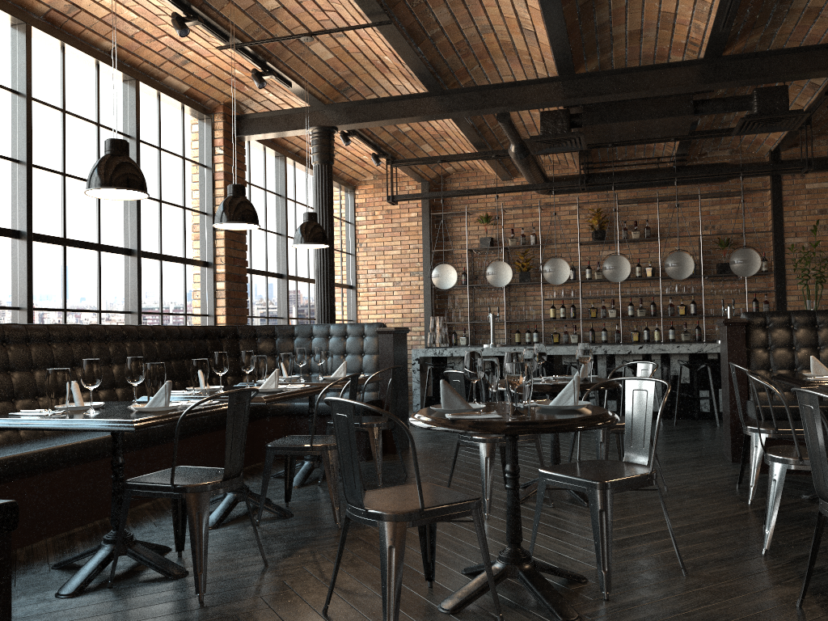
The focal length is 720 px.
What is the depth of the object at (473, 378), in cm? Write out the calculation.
Edges: (473, 350), (473, 401)
Physical span ~ 22.5 cm
Apparent span = 401 - 350 = 51 px
Depth = focal length * physical span / apparent span = 720 * 22.5 / 51 = 317.6 cm
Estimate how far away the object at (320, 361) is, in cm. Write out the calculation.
Edges: (326, 350), (319, 380)
Physical span ~ 24.3 cm
Apparent span = sqrt((326 - 319)**2 + (380 - 350)**2) = 31 px
Depth = focal length * physical span / apparent span = 720 * 24.3 / 31 = 564.4 cm
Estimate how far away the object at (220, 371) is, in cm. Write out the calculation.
Edges: (221, 351), (221, 391)
Physical span ~ 24.2 cm
Apparent span = 391 - 351 = 40 px
Depth = focal length * physical span / apparent span = 720 * 24.2 / 40 = 435.6 cm
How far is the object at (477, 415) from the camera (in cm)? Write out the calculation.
Edges: (446, 418), (501, 415)
Physical span ~ 21.1 cm
Apparent span = sqrt((501 - 446)**2 + (418 - 415)**2) = 55 px
Depth = focal length * physical span / apparent span = 720 * 21.1 / 55 = 276.2 cm
